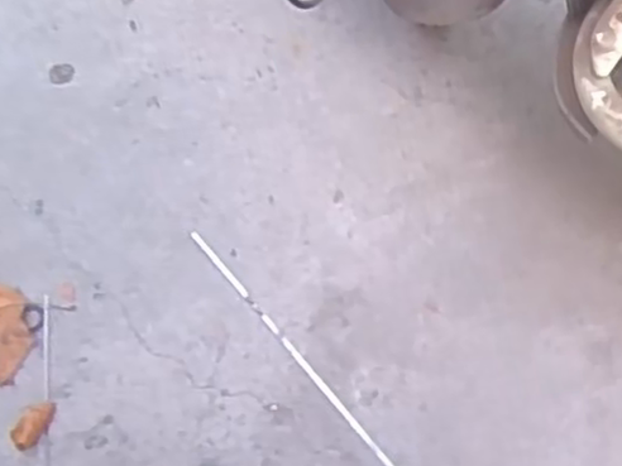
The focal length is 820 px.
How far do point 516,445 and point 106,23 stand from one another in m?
0.55

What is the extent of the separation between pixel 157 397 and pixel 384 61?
1.158ft

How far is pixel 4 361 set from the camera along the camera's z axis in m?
0.70

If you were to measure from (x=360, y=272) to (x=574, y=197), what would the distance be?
0.610 feet

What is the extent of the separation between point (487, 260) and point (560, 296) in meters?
0.07

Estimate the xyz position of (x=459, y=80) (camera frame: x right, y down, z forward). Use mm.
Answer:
(134, -135, 721)

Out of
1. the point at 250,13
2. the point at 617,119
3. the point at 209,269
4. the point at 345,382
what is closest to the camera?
the point at 617,119

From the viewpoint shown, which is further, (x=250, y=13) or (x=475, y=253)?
(x=250, y=13)

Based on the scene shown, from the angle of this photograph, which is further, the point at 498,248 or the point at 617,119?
the point at 498,248

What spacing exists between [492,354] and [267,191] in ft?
0.79

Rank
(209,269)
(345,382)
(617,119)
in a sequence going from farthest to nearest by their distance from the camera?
(209,269), (345,382), (617,119)

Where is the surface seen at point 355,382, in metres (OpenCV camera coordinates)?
(0.036, 0.115, 0.624)

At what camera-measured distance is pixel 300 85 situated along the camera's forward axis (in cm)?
75.7

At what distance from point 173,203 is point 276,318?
144mm

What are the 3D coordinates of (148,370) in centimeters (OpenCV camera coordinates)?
(-12.4, 11.0, 66.5)

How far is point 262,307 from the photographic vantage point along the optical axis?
671 millimetres

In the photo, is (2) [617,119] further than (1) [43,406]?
No

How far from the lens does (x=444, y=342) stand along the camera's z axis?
617 mm

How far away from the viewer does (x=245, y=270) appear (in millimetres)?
687

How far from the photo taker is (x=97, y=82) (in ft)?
2.62

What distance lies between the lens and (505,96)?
703 millimetres

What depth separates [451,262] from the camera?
646 mm

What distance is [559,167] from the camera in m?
0.66
